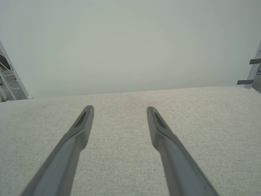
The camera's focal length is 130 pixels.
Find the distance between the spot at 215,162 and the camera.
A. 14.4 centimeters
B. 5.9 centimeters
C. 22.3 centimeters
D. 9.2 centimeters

C.

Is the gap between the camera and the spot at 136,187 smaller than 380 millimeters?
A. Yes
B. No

A.

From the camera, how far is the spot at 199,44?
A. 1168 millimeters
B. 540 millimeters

B.

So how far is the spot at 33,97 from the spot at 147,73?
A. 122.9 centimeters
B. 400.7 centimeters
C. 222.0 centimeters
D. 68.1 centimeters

D.

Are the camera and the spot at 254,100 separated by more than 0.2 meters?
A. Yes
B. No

A.

